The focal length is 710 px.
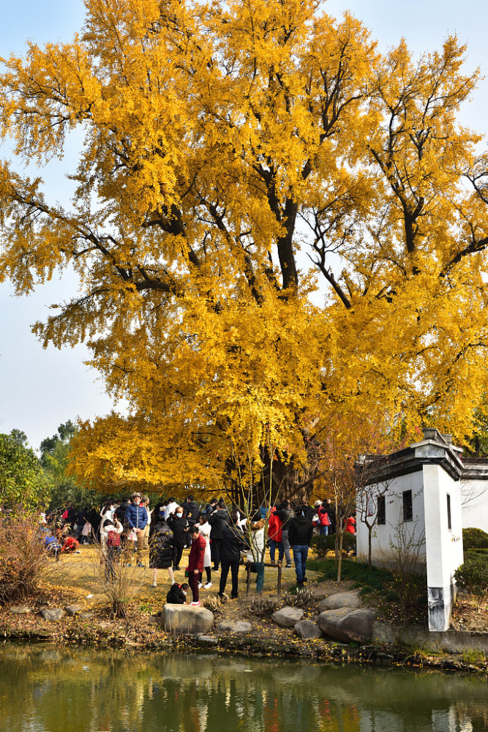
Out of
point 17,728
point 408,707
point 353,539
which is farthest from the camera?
point 353,539

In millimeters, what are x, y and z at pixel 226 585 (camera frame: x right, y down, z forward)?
(-446, 5582, 18125)

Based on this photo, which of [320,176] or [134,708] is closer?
[134,708]

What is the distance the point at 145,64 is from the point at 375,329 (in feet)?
35.8

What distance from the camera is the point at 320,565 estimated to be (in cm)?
2077

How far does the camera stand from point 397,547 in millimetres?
16156

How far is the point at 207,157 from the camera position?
23.5 metres

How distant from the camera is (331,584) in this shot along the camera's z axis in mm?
17484

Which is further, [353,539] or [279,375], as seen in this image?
[353,539]

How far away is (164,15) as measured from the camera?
2423 centimetres

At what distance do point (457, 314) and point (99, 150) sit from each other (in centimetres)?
1223

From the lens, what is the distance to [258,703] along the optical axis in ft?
33.1

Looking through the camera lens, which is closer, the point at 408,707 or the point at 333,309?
the point at 408,707

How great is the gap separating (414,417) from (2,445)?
11948mm

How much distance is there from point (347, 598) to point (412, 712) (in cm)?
592

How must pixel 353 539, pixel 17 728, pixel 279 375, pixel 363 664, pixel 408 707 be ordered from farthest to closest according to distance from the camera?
pixel 353 539, pixel 279 375, pixel 363 664, pixel 408 707, pixel 17 728

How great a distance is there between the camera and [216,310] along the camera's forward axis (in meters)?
22.7

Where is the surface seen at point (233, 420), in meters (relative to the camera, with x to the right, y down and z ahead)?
(-0.29, 1.45, 19.02)

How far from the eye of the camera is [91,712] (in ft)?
30.7

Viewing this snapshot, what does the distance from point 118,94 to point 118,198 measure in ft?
12.3

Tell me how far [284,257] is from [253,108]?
524 cm

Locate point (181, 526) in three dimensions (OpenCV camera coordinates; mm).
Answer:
(-1552, 4007, 17812)

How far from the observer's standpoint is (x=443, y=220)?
26375 mm
